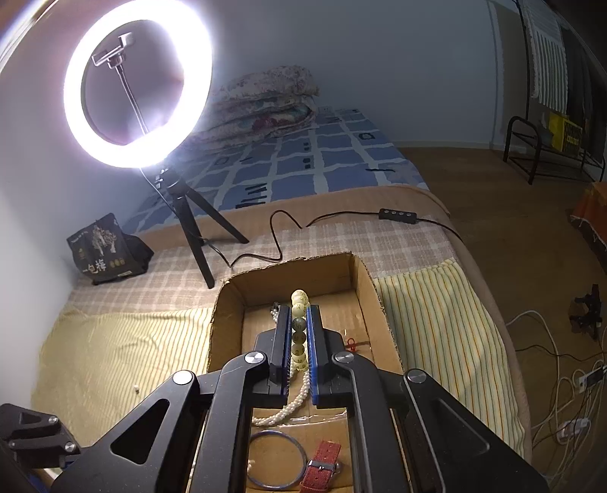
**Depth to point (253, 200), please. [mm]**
571 millimetres

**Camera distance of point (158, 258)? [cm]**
46.2 centimetres

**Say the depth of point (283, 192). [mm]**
564 millimetres

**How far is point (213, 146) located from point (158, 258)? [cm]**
73.2 centimetres

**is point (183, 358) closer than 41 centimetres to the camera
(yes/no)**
yes

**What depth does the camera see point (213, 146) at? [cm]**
97.6 centimetres

